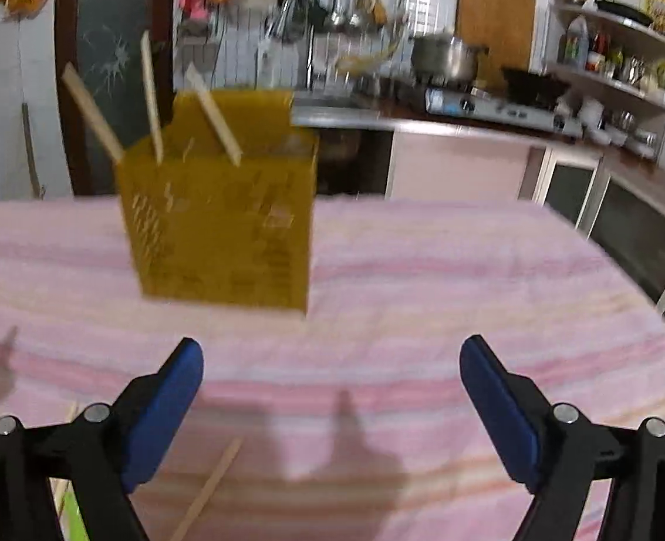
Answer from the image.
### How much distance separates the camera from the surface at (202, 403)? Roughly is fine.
21 cm.

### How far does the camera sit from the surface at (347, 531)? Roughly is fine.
16 cm.

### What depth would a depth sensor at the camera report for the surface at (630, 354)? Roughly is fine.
24 cm.

